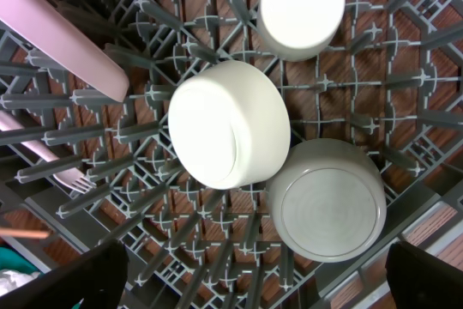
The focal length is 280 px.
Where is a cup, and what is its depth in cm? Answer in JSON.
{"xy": [326, 202], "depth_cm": 24.1}
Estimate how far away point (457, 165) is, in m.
0.283
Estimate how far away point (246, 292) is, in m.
0.368
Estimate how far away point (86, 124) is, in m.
0.345
